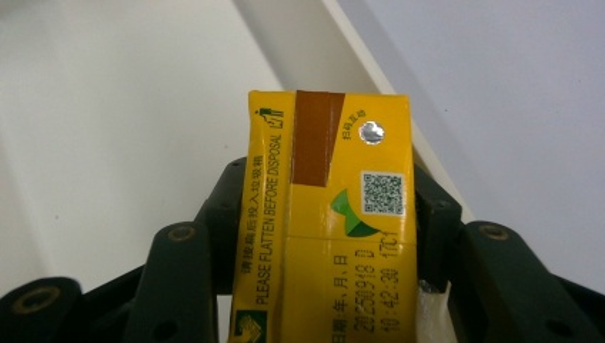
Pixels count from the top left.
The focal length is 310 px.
Question: From this vantage point, how far off is the spot at pixel column 431, row 209? Report lengths in cm. Leave out the unit.
Answer: 7.6

Question: Please determine how far apart the spot at pixel column 541, row 155 and the spot at pixel column 281, row 227 are. Report lengths in cm. Leave out the unit.
Answer: 17.9

Question: how far is the spot at pixel column 492, row 189 from the spot at pixel column 575, row 17 in real life
Report lengths in cm. Leave out the unit.
Answer: 12.7

Question: please estimate depth for the spot at pixel column 542, row 136
Report lengths in cm. Leave out the unit.
Answer: 18.1

Question: I need the actual distance from the spot at pixel column 542, row 136 to the spot at pixel column 431, row 209, not the on-screen one. Report lengths in cm. Leave out the unit.
Answer: 15.5

Question: How far from the camera would you say the spot at pixel column 458, row 116 is? Report lengths in cm. Leave out the unit.
Answer: 18.6

